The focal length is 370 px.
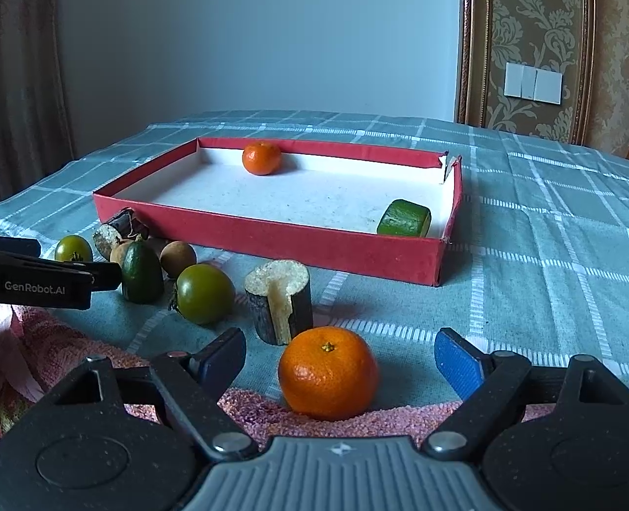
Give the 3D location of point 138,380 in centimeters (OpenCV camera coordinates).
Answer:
(-4.6, 3.2, 8.4)

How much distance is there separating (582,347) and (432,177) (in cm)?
24.8

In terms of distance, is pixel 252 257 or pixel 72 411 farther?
pixel 252 257

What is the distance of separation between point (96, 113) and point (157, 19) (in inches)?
14.41

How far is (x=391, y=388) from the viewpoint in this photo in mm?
164

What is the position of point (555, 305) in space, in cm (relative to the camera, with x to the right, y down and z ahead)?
(15.7, 3.4, 20.3)

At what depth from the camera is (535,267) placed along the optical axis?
0.793 ft

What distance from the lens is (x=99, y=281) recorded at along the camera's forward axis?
0.668 feet

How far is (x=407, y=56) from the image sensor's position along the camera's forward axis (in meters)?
0.831

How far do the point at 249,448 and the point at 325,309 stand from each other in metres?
0.162

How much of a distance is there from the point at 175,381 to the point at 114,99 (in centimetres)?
119.2

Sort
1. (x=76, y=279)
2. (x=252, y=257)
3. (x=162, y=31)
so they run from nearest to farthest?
(x=76, y=279)
(x=252, y=257)
(x=162, y=31)

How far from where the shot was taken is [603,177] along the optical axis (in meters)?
0.417

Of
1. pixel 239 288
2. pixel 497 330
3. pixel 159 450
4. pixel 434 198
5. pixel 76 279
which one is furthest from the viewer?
pixel 434 198

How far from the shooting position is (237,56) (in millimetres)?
888

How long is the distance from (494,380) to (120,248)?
25.0 centimetres

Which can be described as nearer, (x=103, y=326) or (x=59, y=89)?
(x=103, y=326)

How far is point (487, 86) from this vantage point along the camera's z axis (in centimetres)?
77.9

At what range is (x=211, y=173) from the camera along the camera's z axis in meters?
0.421

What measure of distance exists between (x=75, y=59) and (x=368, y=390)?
51.16 inches

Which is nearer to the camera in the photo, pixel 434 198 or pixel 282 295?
pixel 282 295

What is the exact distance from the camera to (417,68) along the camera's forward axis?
84.3 cm

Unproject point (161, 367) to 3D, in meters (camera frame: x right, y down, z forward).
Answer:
(-0.039, 0.028, 0.085)
